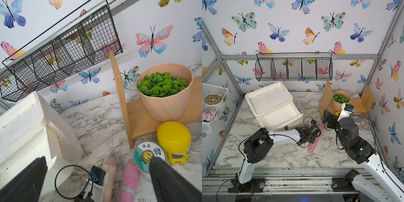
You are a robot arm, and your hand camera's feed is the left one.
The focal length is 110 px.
the yellow jar at <174, 141> distance from fingertips: 268 millimetres
